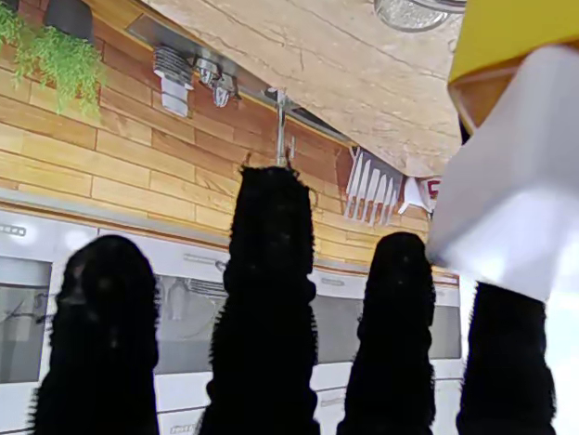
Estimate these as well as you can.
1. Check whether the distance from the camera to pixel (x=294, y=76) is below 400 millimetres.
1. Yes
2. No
2
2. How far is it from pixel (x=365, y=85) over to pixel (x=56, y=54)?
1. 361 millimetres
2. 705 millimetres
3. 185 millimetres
1
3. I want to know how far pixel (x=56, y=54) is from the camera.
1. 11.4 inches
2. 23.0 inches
2
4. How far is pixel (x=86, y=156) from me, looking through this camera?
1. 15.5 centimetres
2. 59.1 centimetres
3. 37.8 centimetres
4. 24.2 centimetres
2
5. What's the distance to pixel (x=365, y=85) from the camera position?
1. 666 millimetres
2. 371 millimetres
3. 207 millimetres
1
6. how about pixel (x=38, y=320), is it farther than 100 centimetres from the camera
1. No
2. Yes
1
